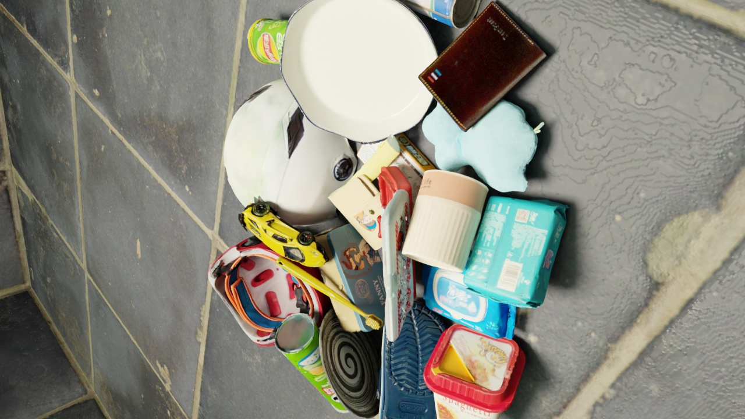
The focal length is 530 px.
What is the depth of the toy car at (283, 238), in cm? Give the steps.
Opposite edges: (244, 210), (325, 262)
Actual size across the view ~ 14.7 cm
Size in pixels = sqrt((325 - 244)**2 + (262 - 210)**2) = 96 px
Distance = focal length * actual size / size in pixels = 530 * 14.7 / 96 = 81.2 cm
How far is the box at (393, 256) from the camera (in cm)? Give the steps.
Opposite edges: (391, 166), (397, 338)
Actual size across the view ~ 23.1 cm
Size in pixels = sqrt((397 - 391)**2 + (338 - 166)**2) = 172 px
Distance = focal length * actual size / size in pixels = 530 * 23.1 / 172 = 71.2 cm
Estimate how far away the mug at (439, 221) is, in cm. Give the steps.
Opposite edges: (458, 173), (431, 265)
Actual size across the view ~ 12.0 cm
Size in pixels = sqrt((458 - 431)**2 + (265 - 173)**2) = 96 px
Distance = focal length * actual size / size in pixels = 530 * 12.0 / 96 = 66.2 cm
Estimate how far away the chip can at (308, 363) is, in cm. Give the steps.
Opposite edges: (301, 313), (337, 411)
Actual size across the view ~ 17.8 cm
Size in pixels = sqrt((337 - 301)**2 + (411 - 313)**2) = 104 px
Distance = focal length * actual size / size in pixels = 530 * 17.8 / 104 = 90.7 cm
